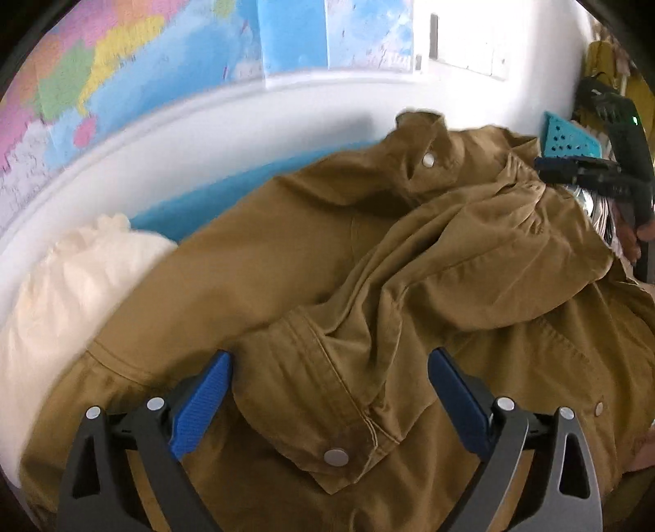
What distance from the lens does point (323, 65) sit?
0.228 meters

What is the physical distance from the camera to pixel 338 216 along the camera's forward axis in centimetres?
20.3

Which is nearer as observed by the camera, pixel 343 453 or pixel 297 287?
pixel 343 453

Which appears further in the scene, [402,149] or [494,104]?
[494,104]

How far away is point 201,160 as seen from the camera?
0.837ft

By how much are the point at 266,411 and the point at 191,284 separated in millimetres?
83

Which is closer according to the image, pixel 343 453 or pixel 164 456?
pixel 164 456

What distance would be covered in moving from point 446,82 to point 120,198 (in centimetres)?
53.0

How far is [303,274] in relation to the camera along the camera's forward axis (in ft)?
0.543

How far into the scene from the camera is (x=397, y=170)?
0.667 ft

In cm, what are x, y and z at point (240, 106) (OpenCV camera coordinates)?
(-10.0, -19.9, 22.9)

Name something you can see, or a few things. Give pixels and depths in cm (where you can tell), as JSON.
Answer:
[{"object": "cream garment", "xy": [70, 287]}, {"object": "jacket", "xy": [328, 287]}, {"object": "cuff", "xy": [324, 418], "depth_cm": 10.0}, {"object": "map", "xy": [123, 74]}, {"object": "blue cloth", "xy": [229, 192], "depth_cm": 27.7}]

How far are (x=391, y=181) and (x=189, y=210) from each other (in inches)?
8.98

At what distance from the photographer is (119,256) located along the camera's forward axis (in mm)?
124

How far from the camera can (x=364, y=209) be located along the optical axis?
0.213 metres

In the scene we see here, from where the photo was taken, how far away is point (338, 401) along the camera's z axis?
0.327 ft

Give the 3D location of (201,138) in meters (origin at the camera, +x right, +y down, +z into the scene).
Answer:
(-0.146, -0.165, 0.235)

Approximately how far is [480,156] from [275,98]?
25.5cm
